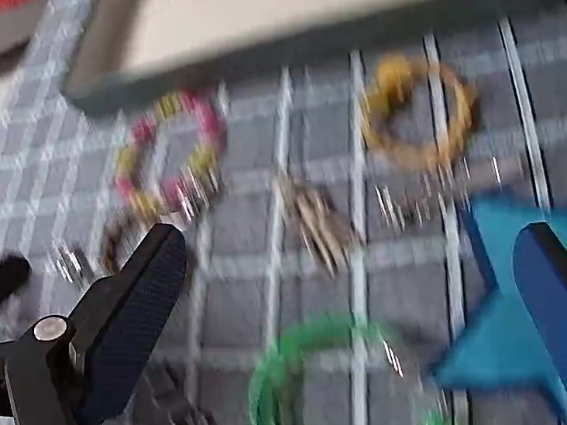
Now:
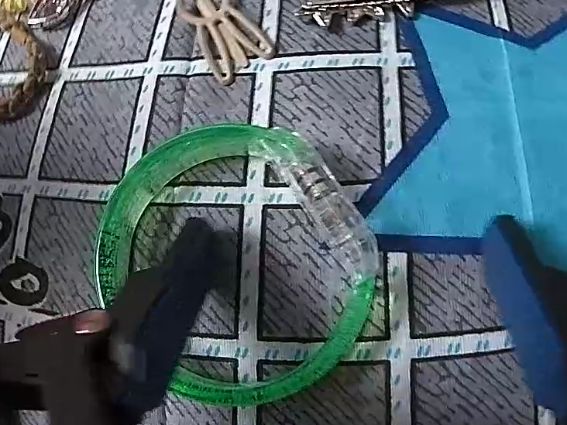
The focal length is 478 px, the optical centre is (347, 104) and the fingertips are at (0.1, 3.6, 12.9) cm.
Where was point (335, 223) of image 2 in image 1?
[414, 384]
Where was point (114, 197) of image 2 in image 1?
[259, 374]
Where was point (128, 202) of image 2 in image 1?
[270, 377]
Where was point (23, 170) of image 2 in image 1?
[185, 347]
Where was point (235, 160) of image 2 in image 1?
[343, 342]
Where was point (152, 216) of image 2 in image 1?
[288, 384]
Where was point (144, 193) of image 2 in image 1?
[281, 369]
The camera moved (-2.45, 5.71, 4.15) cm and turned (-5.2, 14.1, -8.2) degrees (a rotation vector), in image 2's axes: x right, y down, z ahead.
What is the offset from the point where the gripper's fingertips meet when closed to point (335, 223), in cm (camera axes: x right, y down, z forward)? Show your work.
Match in image 1: (414, 384)
Lens distortion: too large to triangulate
Depth ~ 12.0 cm
Right of the camera = (x - centre x) * depth / focal length = (335 - 347) * 12.0 / 478 = -0.3 cm
Down from the camera = (y - centre y) * depth / focal length = (223 - 104) * 12.0 / 478 = 3.0 cm
From the fingertips = (right, down, depth) - fingertips = (-0.3, 3.0, 12.0) - (0.1, 3.6, 12.9) = (-0.4, -0.6, -0.9) cm
Is that point where the fingertips would close? yes
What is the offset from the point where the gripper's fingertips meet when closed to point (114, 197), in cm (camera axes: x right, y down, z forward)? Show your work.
Match in image 1: (259, 374)
Lens distortion: too large to triangulate
Depth ~ 11.7 cm
Right of the camera ~ -6.3 cm
Down from the camera ~ 2.5 cm
From the fingertips = (right, down, depth) - fingertips = (-6.3, 2.5, 11.7) - (0.1, 3.6, 12.9) = (-6.4, -1.1, -1.2) cm
Is that point where the fingertips would close? no
